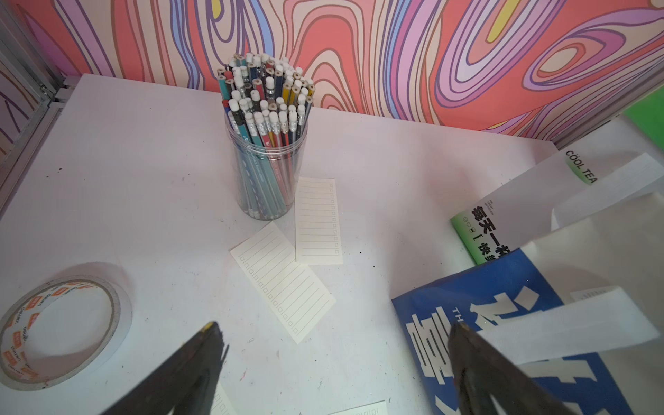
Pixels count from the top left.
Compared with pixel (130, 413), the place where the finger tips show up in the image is higher.
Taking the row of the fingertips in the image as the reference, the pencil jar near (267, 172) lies above it.
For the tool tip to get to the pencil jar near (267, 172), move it 7.2 cm to the left, 0.2 cm up and 17.9 cm forward.
